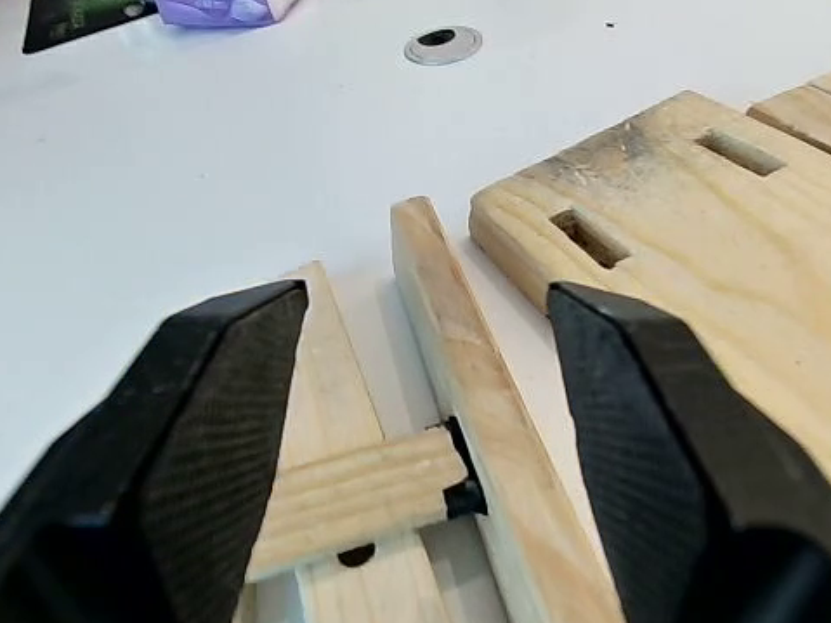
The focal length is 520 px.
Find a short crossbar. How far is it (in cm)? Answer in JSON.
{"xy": [358, 495], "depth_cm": 15.8}
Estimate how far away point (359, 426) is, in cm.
17.7
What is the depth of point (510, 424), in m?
0.15
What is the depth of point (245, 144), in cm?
34.3
